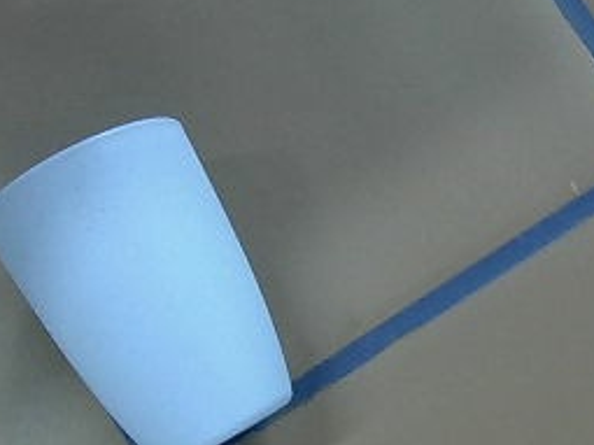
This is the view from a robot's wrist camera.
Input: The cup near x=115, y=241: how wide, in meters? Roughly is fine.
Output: Approximately 0.07 meters.
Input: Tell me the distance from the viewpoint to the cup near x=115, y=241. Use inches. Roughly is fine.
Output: Approximately 14 inches.
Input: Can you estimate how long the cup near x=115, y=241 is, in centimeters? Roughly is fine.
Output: Approximately 11 centimeters.
